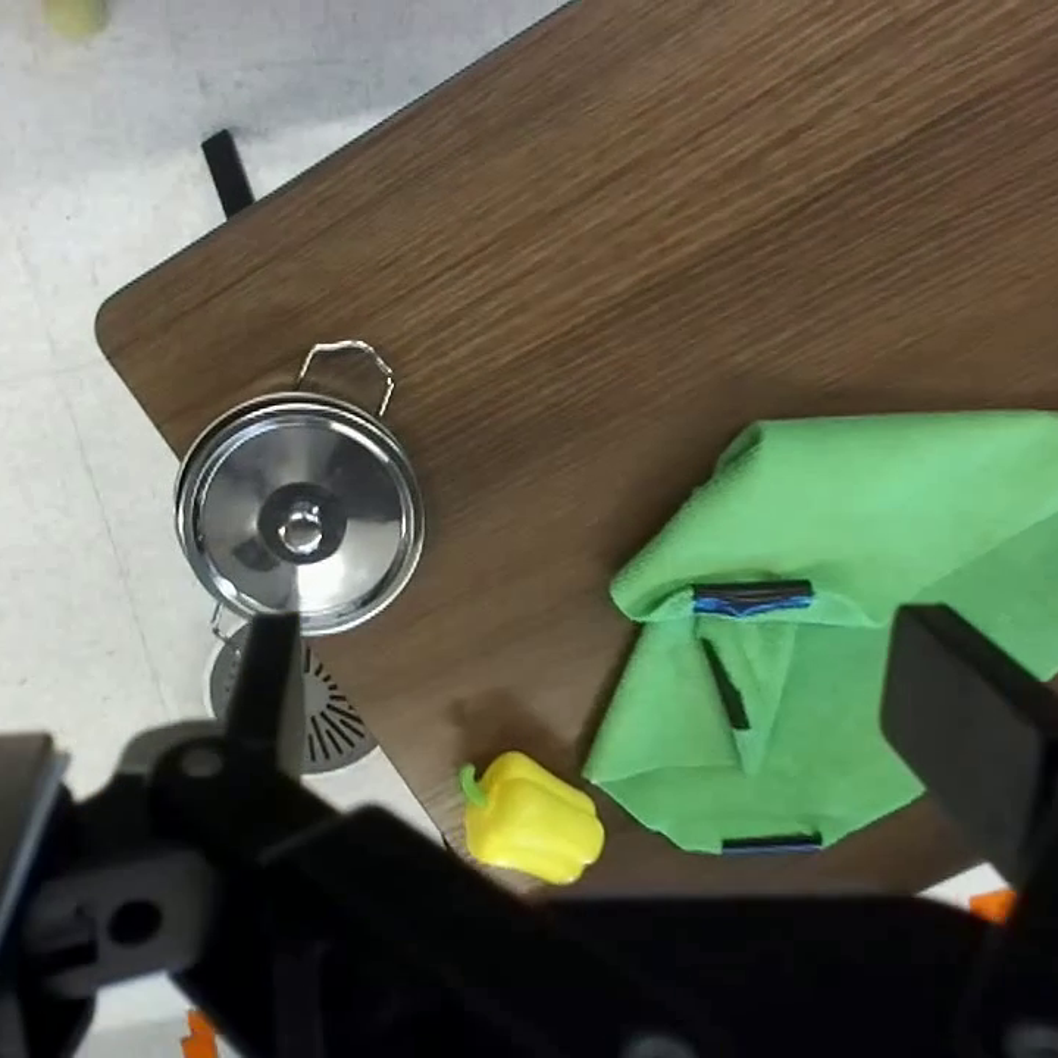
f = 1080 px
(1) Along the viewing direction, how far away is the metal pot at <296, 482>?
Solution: 406 millimeters.
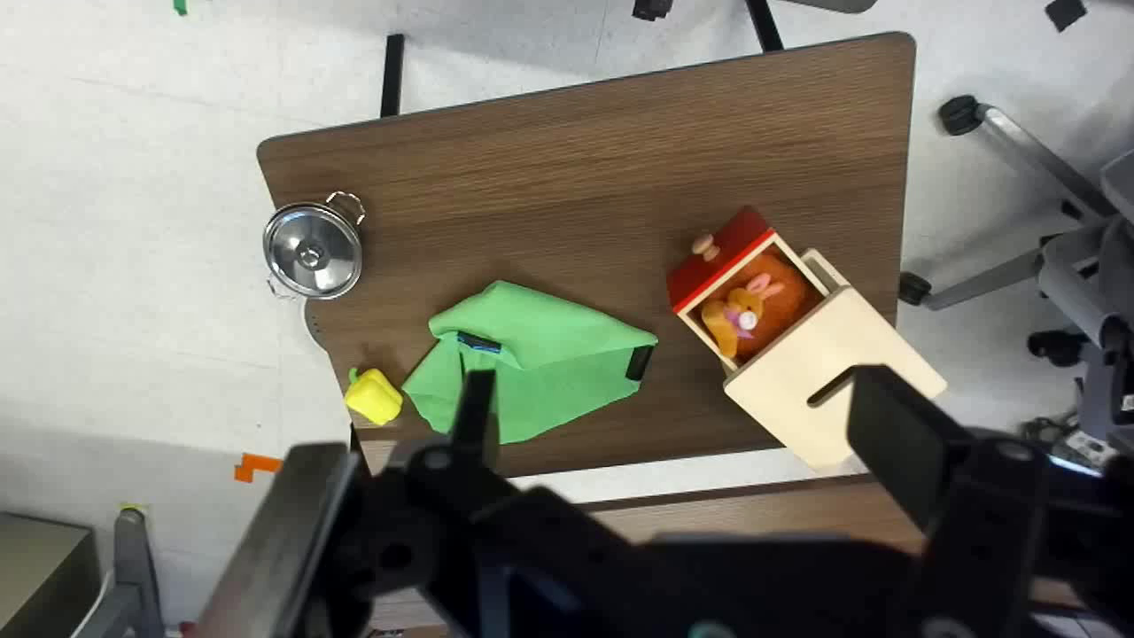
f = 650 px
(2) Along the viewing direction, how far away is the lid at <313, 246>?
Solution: 623 millimeters.
